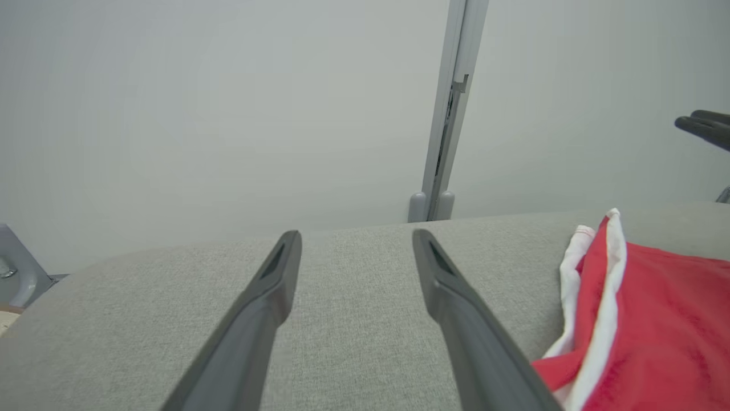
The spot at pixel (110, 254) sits 66cm from the camera.
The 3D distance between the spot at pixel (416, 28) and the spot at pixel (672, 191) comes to 92cm.
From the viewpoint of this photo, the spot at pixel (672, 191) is 78cm away.
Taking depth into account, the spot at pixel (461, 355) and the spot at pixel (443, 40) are 58cm apart.
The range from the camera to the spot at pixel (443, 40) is 51cm.
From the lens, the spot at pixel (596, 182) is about 73cm away.
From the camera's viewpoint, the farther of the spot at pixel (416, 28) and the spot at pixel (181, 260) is the spot at pixel (416, 28).
